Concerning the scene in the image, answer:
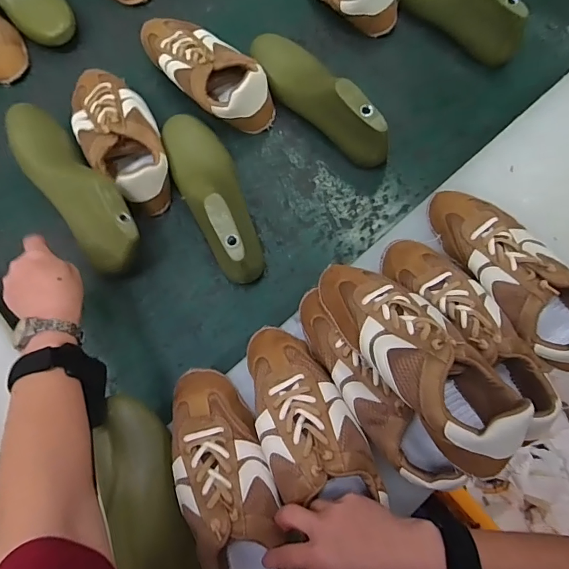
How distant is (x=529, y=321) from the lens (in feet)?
1.460

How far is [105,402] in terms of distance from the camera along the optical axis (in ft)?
1.458

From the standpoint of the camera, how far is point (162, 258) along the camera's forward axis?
1.937ft

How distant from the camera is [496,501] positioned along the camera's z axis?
842 mm

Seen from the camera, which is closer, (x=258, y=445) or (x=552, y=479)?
(x=258, y=445)

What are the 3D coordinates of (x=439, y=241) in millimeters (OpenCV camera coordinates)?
(187, -52, 518)

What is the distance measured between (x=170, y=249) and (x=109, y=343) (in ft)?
0.481

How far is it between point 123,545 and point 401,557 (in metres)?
0.240

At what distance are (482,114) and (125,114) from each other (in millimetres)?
507

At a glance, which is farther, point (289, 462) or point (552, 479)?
point (552, 479)

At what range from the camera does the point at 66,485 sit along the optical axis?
0.317m

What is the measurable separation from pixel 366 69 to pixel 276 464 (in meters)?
0.586

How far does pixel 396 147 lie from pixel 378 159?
4.18 inches

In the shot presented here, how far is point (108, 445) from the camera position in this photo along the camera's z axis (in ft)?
1.434

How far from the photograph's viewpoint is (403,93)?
0.664m

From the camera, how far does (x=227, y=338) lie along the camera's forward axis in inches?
21.78

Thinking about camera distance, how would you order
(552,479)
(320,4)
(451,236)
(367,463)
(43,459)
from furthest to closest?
(552,479), (320,4), (451,236), (367,463), (43,459)

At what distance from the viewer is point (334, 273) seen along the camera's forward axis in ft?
1.570

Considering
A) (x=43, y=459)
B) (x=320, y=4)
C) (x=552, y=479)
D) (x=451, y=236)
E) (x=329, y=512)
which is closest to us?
(x=43, y=459)

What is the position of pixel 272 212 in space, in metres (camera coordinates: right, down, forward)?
(-0.016, -0.101, 0.600)

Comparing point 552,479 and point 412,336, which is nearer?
point 412,336

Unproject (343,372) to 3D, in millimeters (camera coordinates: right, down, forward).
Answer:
(61, 90, 440)

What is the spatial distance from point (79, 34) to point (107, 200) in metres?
0.373
